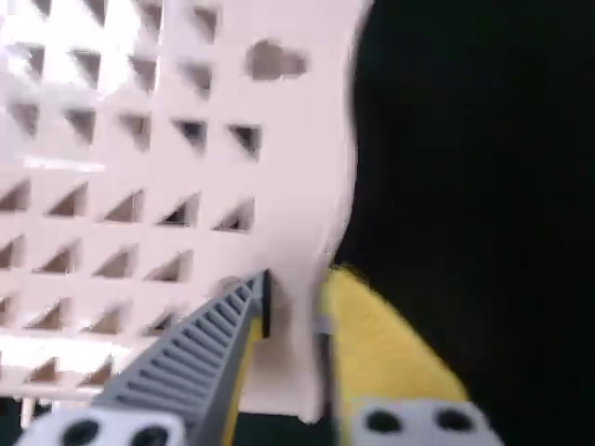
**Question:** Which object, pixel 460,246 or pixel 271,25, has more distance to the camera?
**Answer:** pixel 460,246

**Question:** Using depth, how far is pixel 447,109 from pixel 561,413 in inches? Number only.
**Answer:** 5.9

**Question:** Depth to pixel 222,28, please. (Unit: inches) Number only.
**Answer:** 5.1

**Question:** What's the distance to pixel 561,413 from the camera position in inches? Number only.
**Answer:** 7.7

